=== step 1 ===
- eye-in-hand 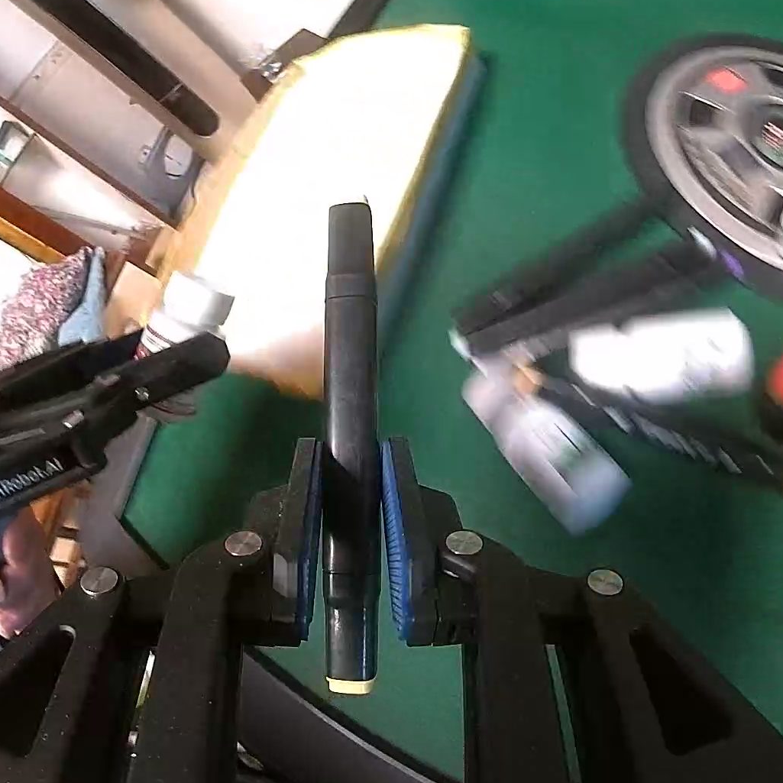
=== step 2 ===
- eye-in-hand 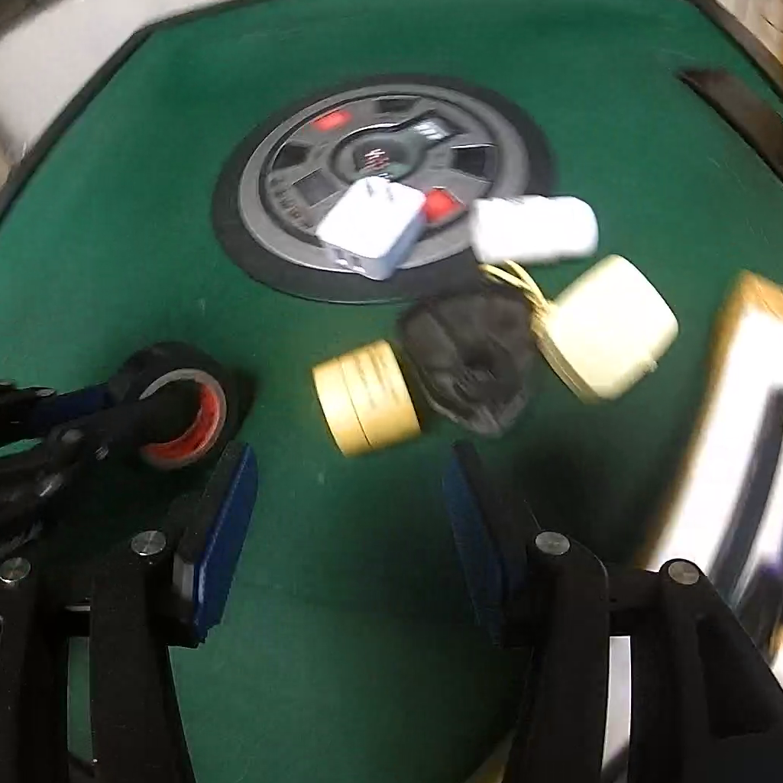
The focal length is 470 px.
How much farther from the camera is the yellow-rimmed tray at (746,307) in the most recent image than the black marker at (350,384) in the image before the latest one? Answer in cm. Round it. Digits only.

5

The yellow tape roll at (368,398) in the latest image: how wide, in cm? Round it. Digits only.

3

